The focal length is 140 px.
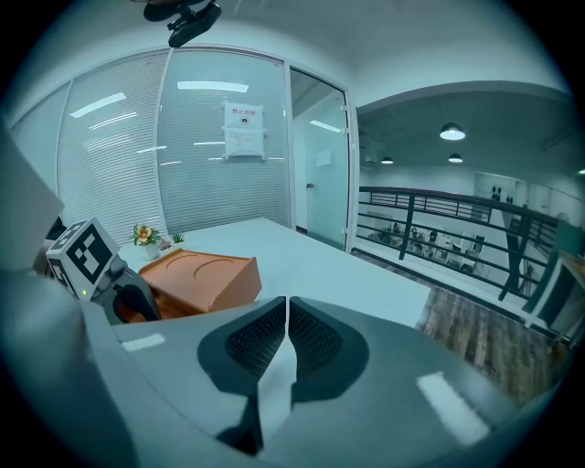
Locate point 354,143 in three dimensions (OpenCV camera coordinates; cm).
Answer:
(81.2, -113.8, 151.2)

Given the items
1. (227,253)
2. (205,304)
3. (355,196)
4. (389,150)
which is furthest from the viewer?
(389,150)

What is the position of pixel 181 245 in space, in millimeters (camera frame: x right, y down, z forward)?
(-416, 53, 446)

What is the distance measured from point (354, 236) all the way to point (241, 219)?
1.522 metres

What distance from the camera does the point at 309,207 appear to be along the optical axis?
2.427 meters

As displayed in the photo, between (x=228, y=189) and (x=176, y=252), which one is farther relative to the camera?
(x=228, y=189)

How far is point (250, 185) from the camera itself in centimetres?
108.7

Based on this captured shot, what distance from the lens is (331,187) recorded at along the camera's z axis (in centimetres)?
192.0

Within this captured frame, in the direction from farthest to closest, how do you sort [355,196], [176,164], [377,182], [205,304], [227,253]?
1. [377,182]
2. [355,196]
3. [176,164]
4. [227,253]
5. [205,304]

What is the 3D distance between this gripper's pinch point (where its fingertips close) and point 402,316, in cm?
22.7

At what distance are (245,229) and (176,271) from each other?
495 millimetres

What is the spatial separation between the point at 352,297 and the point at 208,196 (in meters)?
1.103

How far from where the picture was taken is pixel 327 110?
1589 mm

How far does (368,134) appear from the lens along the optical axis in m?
3.491

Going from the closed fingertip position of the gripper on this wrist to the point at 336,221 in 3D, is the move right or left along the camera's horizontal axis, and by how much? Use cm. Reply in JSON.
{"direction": "right", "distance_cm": 67.4}

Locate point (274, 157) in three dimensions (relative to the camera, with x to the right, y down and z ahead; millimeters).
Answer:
(-141, -644, 1117)

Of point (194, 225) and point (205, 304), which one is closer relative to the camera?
point (205, 304)

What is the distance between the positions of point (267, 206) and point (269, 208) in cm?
3.0

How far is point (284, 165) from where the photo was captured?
1181mm

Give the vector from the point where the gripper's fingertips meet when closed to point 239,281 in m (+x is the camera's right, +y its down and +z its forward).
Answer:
(-0.076, 0.028, 0.106)

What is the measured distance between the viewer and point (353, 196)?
1695 millimetres

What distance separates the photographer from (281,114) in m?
1.027

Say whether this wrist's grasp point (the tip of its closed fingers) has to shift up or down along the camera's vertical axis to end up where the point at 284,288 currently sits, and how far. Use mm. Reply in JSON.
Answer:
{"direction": "down", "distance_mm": 68}

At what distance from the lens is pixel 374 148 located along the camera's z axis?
3.768 metres

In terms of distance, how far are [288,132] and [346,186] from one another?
1.019 meters

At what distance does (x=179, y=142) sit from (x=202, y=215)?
0.581m

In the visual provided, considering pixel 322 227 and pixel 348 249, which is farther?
pixel 322 227
